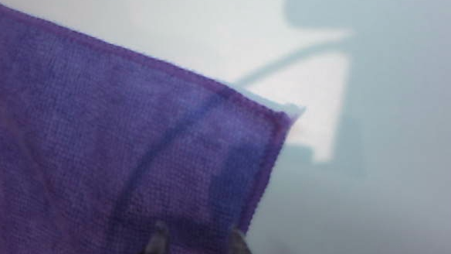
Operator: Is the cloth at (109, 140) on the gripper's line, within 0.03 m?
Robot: No
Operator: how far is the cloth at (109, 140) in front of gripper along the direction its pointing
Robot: 0.046 m
